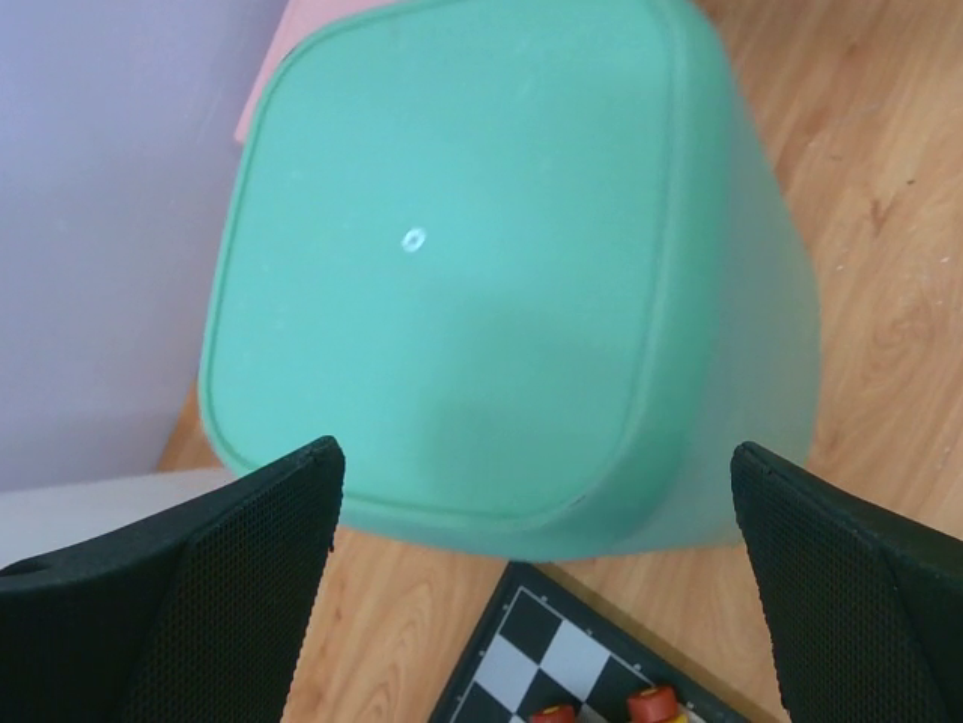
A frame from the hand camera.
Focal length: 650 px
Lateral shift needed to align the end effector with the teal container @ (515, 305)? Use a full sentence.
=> Taken left-right from the claw, the teal container is located 0.7 centimeters left.
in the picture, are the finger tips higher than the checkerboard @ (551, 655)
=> Yes.
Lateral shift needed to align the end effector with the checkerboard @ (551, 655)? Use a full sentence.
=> Taken left-right from the claw, the checkerboard is located 0.8 centimeters right.
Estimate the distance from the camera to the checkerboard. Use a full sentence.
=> In camera coordinates, the checkerboard has a depth of 40.9 centimeters.
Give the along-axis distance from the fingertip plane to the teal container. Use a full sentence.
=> The along-axis distance from the fingertips to the teal container works out to 4.9 centimeters.
